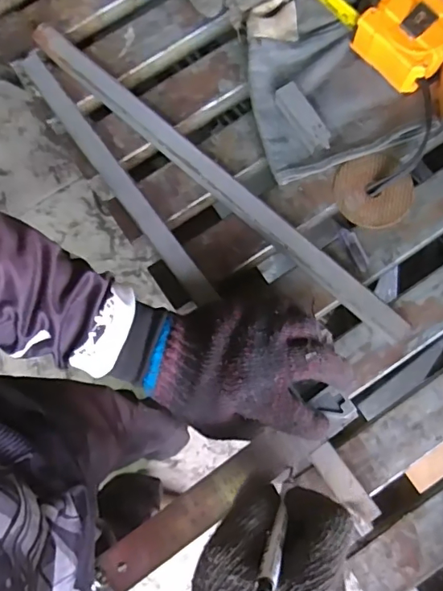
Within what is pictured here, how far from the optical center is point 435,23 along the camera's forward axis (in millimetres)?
458

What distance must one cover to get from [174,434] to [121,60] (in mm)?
759

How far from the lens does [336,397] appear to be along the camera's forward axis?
39.2cm

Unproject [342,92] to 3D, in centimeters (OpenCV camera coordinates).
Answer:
(11.9, -19.2, 49.1)

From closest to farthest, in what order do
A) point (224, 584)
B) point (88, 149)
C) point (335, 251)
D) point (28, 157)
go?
point (224, 584) → point (335, 251) → point (88, 149) → point (28, 157)

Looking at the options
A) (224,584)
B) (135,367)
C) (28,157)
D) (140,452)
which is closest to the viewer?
(224,584)

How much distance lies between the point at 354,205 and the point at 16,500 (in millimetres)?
373

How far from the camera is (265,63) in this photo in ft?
1.596

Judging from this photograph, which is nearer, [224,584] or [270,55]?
[224,584]

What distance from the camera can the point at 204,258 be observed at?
1.518ft

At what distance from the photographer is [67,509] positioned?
452 mm

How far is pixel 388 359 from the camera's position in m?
0.419

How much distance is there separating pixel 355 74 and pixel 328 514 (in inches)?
15.91

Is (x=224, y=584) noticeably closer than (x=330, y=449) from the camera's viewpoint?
Yes

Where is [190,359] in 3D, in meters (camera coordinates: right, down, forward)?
(-0.022, 0.050, 0.373)

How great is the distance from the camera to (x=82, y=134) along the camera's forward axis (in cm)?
50.1

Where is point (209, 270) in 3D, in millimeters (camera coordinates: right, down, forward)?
(-9, -21, 463)

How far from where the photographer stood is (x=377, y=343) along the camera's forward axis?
42.5 cm

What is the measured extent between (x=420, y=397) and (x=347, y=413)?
7.3 cm

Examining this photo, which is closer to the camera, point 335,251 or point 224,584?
point 224,584

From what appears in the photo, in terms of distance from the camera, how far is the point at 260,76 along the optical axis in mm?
488

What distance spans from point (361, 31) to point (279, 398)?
0.344 metres

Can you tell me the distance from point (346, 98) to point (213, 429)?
337 mm
